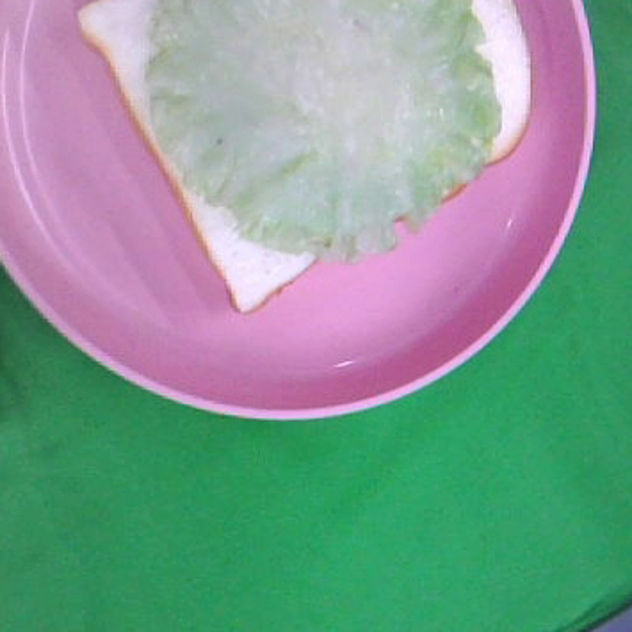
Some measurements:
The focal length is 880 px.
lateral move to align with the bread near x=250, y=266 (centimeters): left: 2.6
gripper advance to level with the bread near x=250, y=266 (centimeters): 18.9
